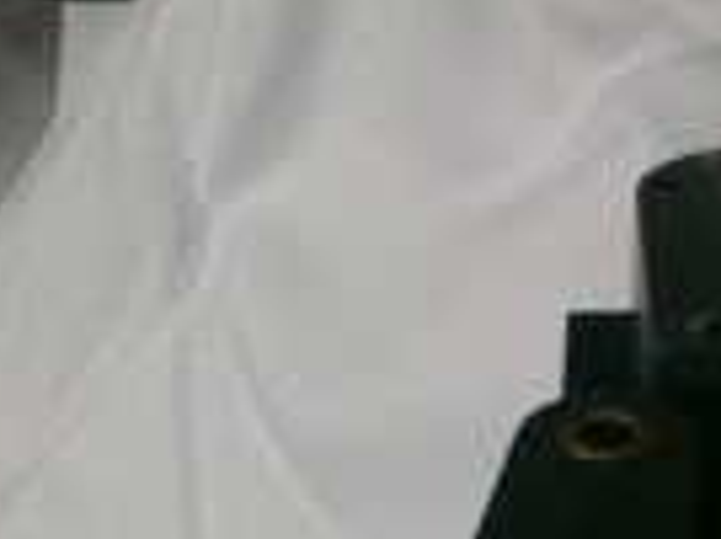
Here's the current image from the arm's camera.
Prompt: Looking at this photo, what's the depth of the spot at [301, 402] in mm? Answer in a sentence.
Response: Judging by eye, the spot at [301, 402] is 175 mm from the camera.

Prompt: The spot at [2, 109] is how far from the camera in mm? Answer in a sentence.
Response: The estimated depth of the spot at [2, 109] from the camera is 268 mm.

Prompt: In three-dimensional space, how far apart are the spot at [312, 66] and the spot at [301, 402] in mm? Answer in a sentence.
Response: Measured in 3D, the distance from the spot at [312, 66] to the spot at [301, 402] is 49 mm.

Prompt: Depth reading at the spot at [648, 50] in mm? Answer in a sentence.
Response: Seen from the camera, the spot at [648, 50] lies at a depth of 136 mm.

